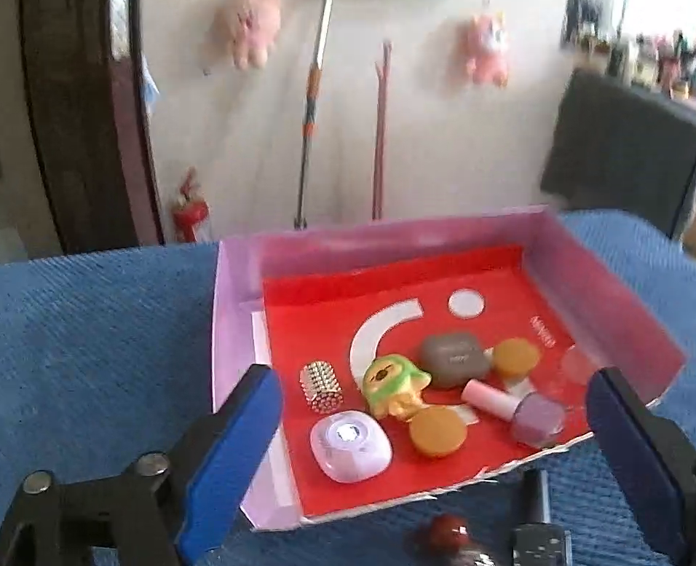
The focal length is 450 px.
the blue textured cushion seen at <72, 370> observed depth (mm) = 299
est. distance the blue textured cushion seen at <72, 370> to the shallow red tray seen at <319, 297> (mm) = 216
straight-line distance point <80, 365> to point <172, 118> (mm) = 1078
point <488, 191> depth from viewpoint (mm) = 1614
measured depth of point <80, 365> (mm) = 303
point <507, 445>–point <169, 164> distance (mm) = 1293
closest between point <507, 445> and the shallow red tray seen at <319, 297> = point <507, 445>
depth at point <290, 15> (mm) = 1077
